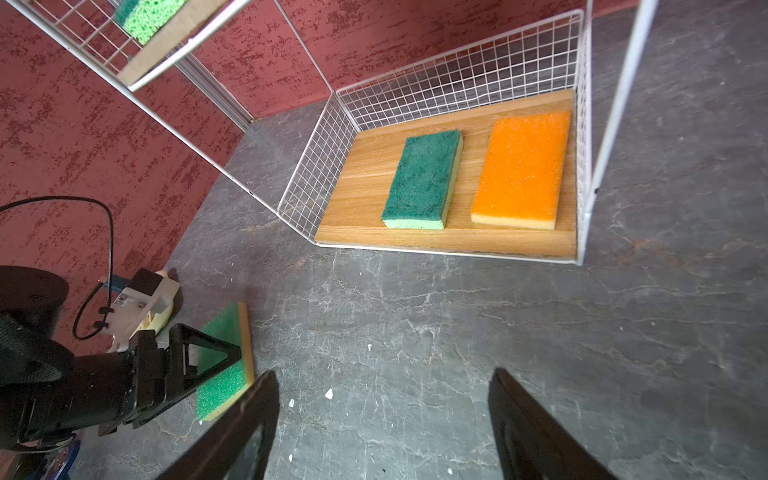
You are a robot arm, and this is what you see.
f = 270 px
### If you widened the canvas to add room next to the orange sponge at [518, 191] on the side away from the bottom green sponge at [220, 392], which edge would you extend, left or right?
Right.

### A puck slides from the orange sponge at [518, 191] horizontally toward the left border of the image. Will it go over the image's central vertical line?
Yes.

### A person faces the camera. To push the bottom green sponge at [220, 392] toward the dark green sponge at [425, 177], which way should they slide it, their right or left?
Left.

